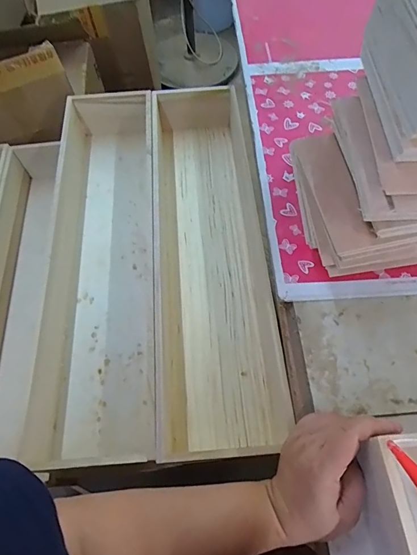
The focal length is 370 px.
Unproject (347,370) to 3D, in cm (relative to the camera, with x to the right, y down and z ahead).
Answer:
(14.1, 9.5, 37.0)

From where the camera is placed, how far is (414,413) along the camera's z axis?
350 mm

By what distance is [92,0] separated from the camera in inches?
35.75

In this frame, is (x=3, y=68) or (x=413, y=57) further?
(x=3, y=68)

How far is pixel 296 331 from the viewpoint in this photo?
0.395 meters

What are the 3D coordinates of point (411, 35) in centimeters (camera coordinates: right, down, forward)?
(15.5, -18.6, 28.0)

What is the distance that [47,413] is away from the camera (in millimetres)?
424

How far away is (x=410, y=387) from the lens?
0.361 m

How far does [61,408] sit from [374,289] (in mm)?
391

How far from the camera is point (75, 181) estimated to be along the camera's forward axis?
57.1cm

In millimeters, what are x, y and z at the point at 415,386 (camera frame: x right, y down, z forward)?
(204, 108, 361)

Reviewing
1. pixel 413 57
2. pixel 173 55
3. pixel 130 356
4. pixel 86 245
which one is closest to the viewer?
pixel 413 57

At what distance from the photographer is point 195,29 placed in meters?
1.480

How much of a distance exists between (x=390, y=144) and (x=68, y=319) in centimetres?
42.6

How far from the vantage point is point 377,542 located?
29.9cm

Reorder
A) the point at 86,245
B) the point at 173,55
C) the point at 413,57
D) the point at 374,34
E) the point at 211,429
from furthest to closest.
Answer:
1. the point at 173,55
2. the point at 86,245
3. the point at 211,429
4. the point at 374,34
5. the point at 413,57

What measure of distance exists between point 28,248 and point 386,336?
1.930ft

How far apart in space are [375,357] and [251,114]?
0.371 meters

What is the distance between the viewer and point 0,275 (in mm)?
565

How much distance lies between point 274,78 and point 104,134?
1.013 feet

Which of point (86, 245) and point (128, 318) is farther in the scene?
point (86, 245)

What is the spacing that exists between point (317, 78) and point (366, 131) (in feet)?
0.915

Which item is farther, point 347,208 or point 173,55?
point 173,55
